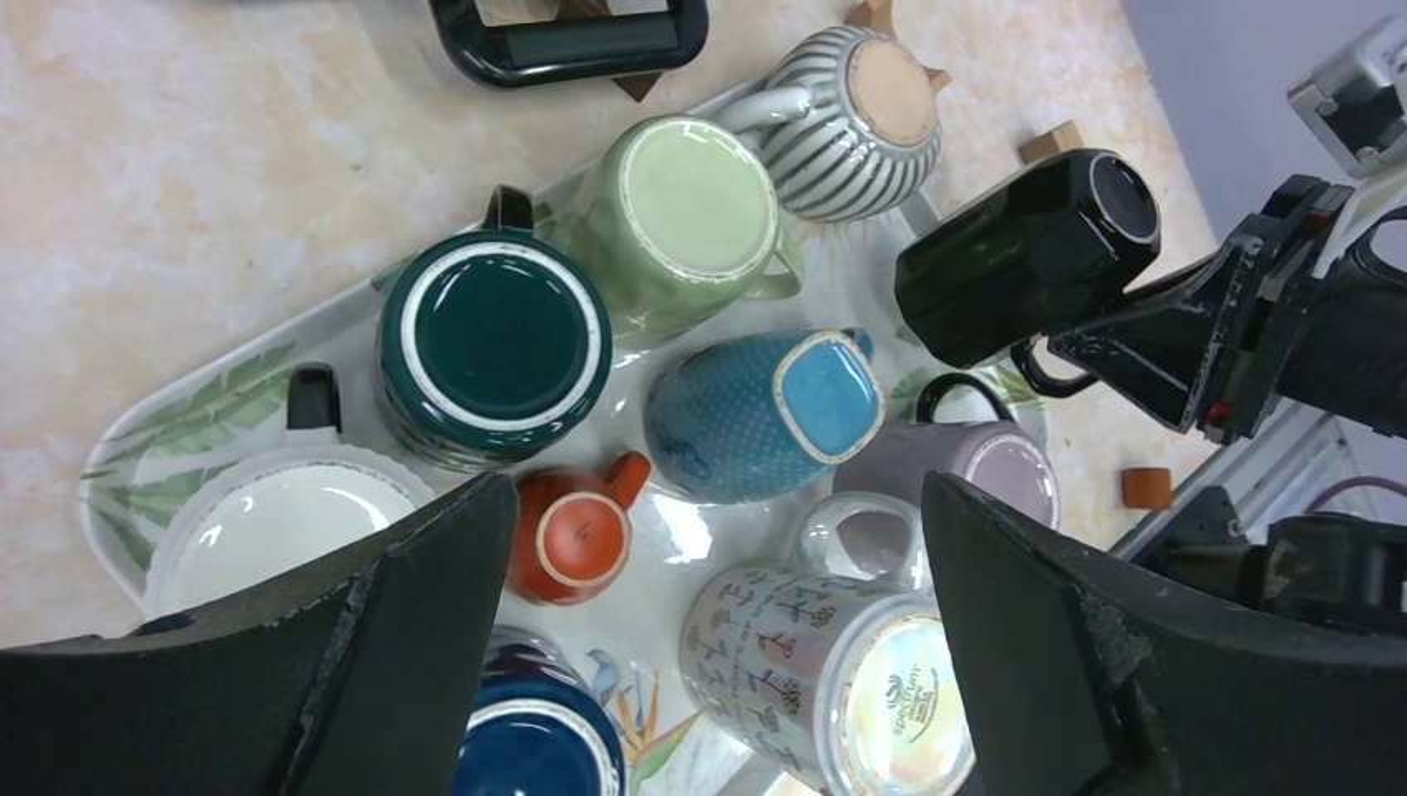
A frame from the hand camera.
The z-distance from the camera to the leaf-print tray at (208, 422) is 28.4 cm.
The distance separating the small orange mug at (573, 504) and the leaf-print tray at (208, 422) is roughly 15.0 cm.
